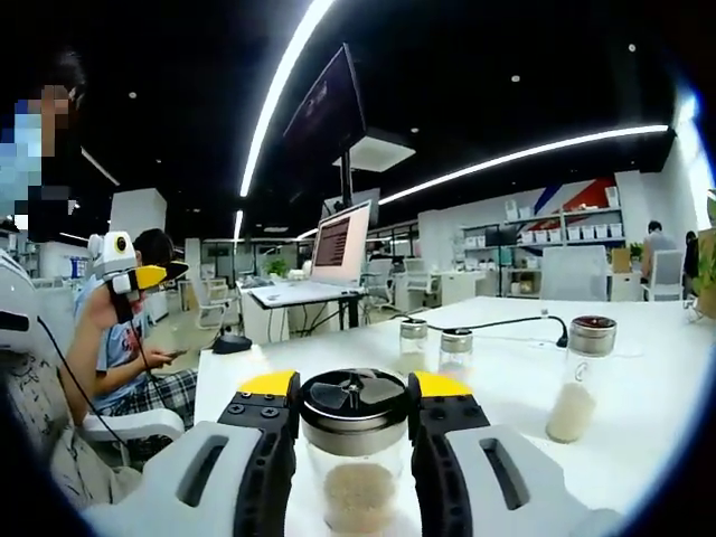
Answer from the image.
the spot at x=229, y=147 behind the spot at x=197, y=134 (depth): 0.55 meters
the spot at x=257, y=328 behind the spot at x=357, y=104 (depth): 1.51 meters
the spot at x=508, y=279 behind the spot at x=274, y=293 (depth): 3.70 meters
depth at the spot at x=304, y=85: 1.96 meters
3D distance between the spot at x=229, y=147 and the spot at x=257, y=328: 2.80 meters
